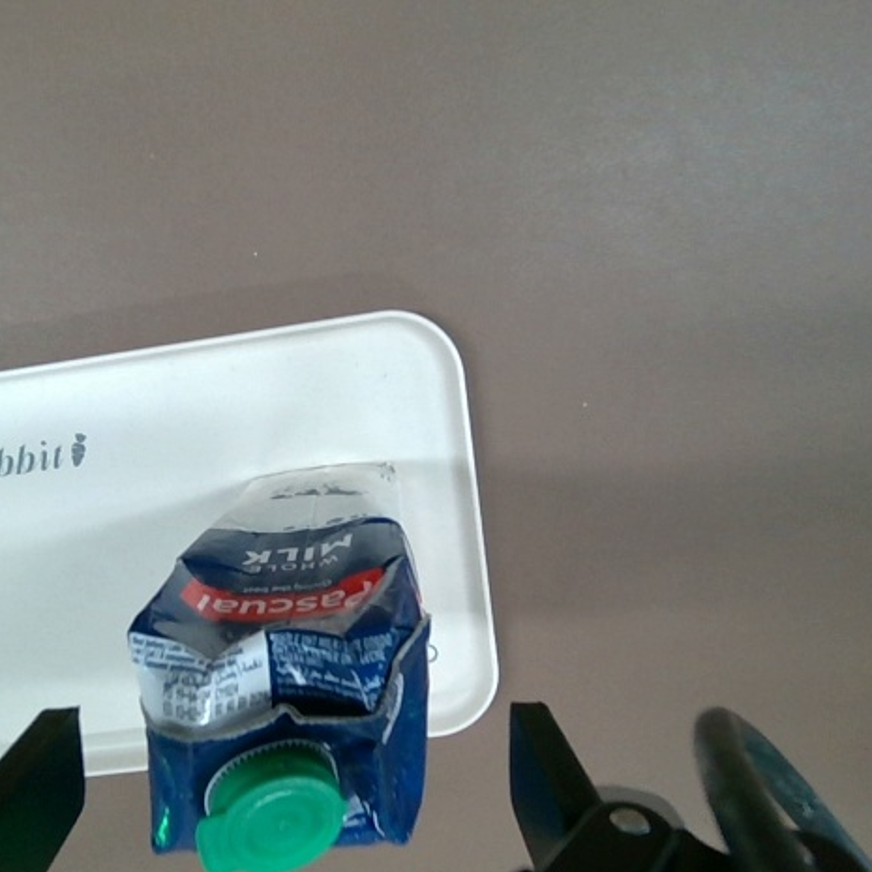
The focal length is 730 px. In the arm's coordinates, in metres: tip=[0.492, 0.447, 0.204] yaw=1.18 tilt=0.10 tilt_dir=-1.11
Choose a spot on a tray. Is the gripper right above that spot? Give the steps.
Tray: at (32, 497)
Where the gripper would land: (297, 711)
Gap right in the picture ≈ -0.157 m
Gap up in the picture ≈ 0.001 m
Picture right, in the arm's axes = (cos(yaw), sin(yaw)) = (cos(1.18), sin(1.18)) = (0.381, 0.925)
Picture up, in the arm's axes = (-sin(yaw), cos(yaw)) = (-0.925, 0.381)
Move = gap right · picture right + gap up · picture up = -0.157 · (0.381, 0.925) + 0.001 · (-0.925, 0.381) = (-0.061, -0.145) m
Goal = tip + move = (0.492, 0.447) + (-0.061, -0.145) = (0.431, 0.302) m
Length of the move = √((-0.061)² + (-0.145)²) = 0.157 m
Lined up (within 0.02 m)? 0.157 ≥ 0.02, so no
